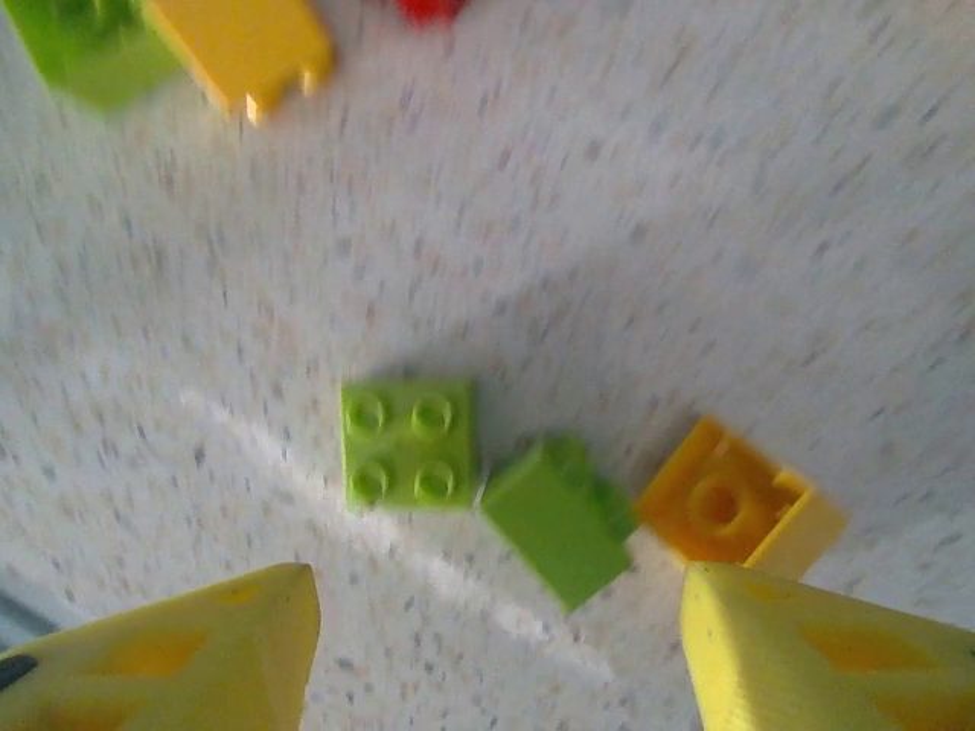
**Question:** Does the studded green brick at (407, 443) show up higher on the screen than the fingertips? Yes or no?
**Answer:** Yes.

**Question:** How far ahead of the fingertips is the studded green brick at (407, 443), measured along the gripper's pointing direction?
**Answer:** 5.3 centimetres forward.

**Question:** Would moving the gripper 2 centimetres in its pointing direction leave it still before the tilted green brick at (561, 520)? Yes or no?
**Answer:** Yes

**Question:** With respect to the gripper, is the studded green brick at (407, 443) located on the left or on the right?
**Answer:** Easy: left.

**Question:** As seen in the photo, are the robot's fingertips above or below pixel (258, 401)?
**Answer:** In the photo, the robot's fingertips are below pixel (258, 401).

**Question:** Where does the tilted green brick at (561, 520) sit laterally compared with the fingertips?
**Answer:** It's 1.4 centimetres right.

